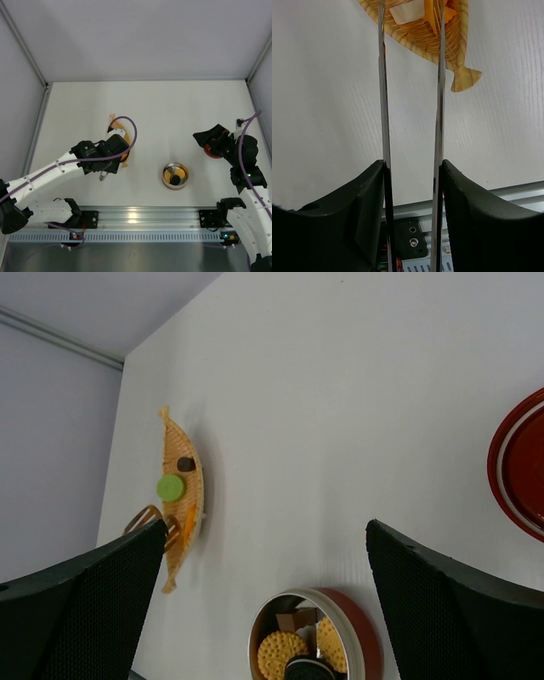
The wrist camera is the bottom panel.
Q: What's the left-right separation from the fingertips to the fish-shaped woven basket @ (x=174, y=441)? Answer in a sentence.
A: The lateral move that lines the hand up with the fish-shaped woven basket @ (x=174, y=441) is 15.3 centimeters left.
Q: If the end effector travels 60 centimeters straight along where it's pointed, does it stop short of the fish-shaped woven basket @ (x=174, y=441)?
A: no
